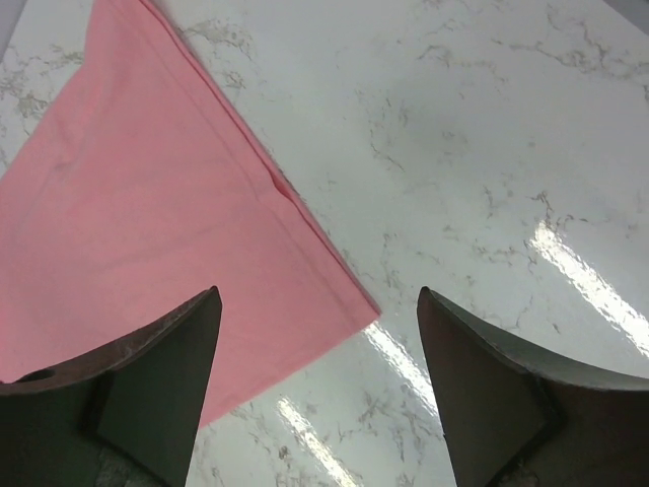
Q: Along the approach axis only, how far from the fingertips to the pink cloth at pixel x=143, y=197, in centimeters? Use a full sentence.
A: Looking down the gripper's axis, the fingertips are behind the pink cloth at pixel x=143, y=197 by 17.6 centimeters.
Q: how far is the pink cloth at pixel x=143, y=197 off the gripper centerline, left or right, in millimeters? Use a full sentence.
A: Relative to the jaws, the side-to-side position of the pink cloth at pixel x=143, y=197 is 154 millimeters to the left.
